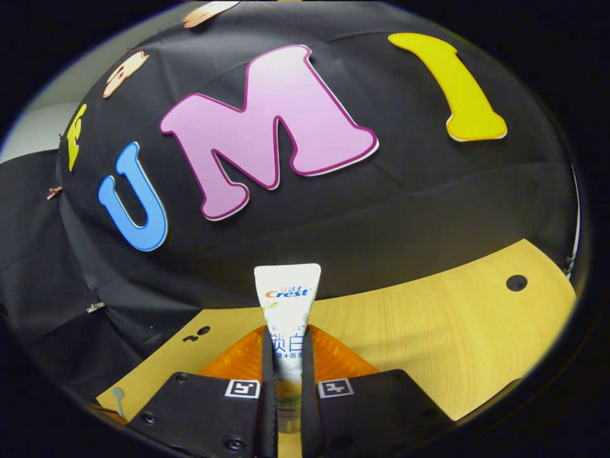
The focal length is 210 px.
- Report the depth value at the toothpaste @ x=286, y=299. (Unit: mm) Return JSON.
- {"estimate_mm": 133}
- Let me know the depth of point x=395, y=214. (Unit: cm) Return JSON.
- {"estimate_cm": 33.3}
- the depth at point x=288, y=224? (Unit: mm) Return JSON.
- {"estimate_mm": 377}
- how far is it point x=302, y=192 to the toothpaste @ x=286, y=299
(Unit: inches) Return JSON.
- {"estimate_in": 9.6}
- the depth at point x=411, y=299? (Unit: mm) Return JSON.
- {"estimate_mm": 353}
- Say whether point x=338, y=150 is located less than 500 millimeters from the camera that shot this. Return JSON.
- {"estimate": true}
